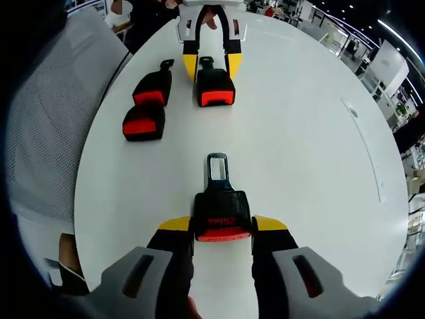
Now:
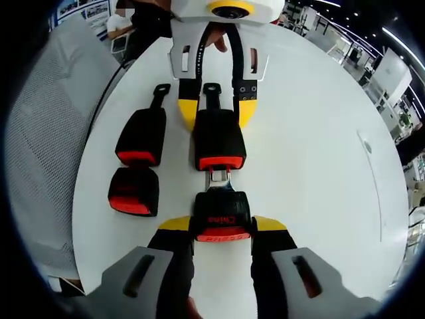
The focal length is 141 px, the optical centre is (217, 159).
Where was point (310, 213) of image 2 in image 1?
[295, 144]
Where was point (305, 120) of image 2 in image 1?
[286, 81]
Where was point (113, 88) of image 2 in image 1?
[122, 66]
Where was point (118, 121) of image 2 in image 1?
[130, 86]
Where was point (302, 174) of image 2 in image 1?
[283, 114]
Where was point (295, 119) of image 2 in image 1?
[276, 80]
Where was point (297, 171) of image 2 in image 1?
[278, 112]
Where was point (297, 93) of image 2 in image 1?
[280, 64]
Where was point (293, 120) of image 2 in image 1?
[274, 80]
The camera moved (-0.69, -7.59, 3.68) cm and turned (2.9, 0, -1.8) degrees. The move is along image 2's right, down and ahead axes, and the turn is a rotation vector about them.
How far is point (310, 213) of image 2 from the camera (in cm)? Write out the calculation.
Same point in image 1: (295, 144)
Lens distortion: too large to triangulate
Estimated depth ≈ 13.8 cm
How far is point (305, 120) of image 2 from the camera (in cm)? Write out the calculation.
Same point in image 1: (286, 81)
Lens distortion: too large to triangulate
Estimated depth ≈ 20.3 cm
